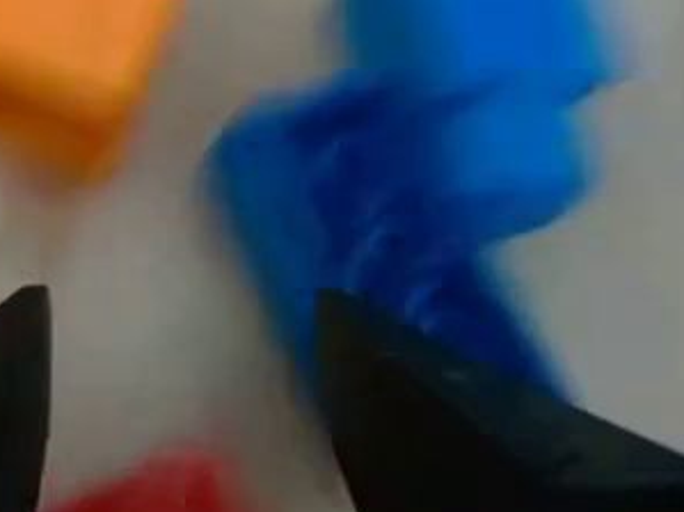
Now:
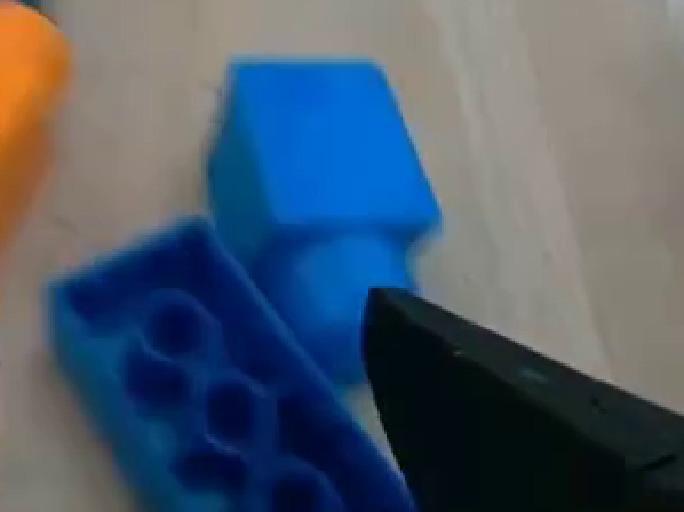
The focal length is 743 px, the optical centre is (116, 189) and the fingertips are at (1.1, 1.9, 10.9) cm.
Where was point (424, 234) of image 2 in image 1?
[590, 90]
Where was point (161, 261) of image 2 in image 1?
[314, 121]
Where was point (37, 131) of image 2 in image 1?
[179, 2]
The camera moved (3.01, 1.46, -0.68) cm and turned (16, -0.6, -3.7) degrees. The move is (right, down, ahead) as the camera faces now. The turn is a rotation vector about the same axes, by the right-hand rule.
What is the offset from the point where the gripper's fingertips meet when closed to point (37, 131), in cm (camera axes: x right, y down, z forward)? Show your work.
Same point in image 1: (179, 2)
Lens distortion: small
With the camera's turn undone = (179, 2) rotated by (-16, 0.6, 3.7) degrees = (190, 218)
Shift in x = 190 − 37 = 153 px
Pixels from centre = 190 − 116 = 74 px
Depth = (focal length × move right − pixels from centre × move ahead) / shift = (743 × 3.01 − 74 × (-0.68)) / 153 = (2236.43 − (-50.32)) / 153 = 2286.75 / 153 = 14.9 cm
Right of the camera = (x − centre x) × depth / focal length = (37 − 116) × 14.9 / 743 = -1.6 cm
Down from the camera = (y − centre y) × depth / focal length = (131 − 189) × 14.9 / 743 = -1.2 cm
Offset = (right, down, depth) − fingertips = (-1.6, -1.2, 14.9) − (1.1, 1.9, 10.9) = (-2.7, -3.1, 4.0) cm
Between the fingers? no
